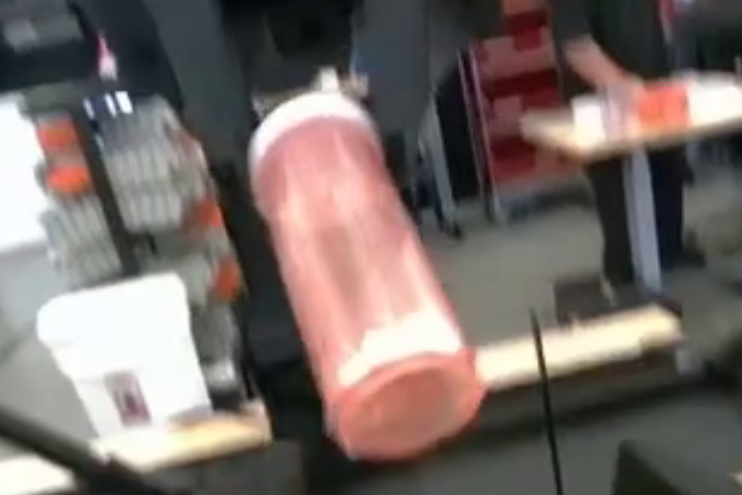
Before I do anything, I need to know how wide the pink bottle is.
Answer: 24 mm
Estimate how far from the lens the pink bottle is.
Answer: 115 mm
